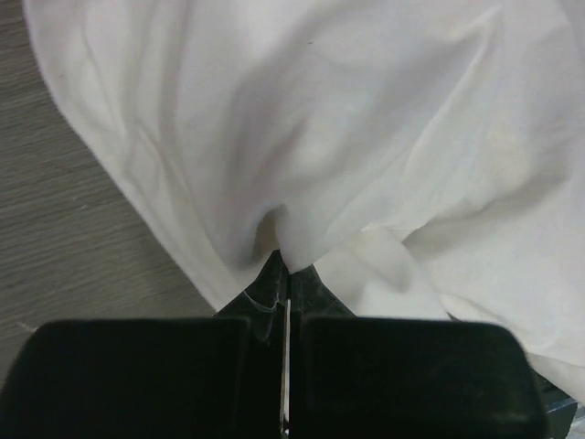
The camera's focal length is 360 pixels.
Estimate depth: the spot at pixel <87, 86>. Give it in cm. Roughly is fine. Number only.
18
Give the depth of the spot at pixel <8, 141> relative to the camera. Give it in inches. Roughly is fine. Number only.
7
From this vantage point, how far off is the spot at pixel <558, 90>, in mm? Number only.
182
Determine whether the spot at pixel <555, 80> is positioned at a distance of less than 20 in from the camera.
Yes.
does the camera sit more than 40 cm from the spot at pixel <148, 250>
No.
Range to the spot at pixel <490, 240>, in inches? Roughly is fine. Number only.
7
